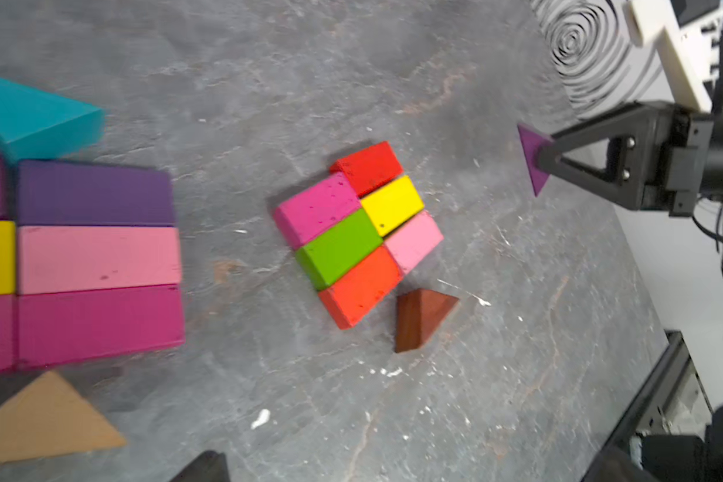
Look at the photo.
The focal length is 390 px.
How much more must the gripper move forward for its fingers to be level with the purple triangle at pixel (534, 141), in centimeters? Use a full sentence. To be level with the purple triangle at pixel (534, 141), the gripper must still advance 24.6cm.
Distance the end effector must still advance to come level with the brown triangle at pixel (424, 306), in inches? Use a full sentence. Along where the gripper points, the separation between its tips and the brown triangle at pixel (424, 306) is 6.8in.
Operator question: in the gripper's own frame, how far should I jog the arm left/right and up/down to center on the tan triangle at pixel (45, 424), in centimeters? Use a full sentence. The sideways and vertical offset from the gripper's axis to the tan triangle at pixel (45, 424) is 13.5cm left and 3.4cm down.
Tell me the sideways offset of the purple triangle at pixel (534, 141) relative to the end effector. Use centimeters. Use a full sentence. The lateral shift required before the jaws line up with the purple triangle at pixel (534, 141) is 10.0cm right.
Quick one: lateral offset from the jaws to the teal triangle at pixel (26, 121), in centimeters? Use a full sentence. The lateral move that lines the hand up with the teal triangle at pixel (26, 121) is 16.4cm left.
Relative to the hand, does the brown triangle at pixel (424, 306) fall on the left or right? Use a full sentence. To line up with the brown triangle at pixel (424, 306), the gripper must shift right.
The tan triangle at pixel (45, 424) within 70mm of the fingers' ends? no
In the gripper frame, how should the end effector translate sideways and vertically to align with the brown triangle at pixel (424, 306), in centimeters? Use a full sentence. To center the brown triangle at pixel (424, 306) on the tool axis, the gripper moves 1.3cm right and 7.8cm down.
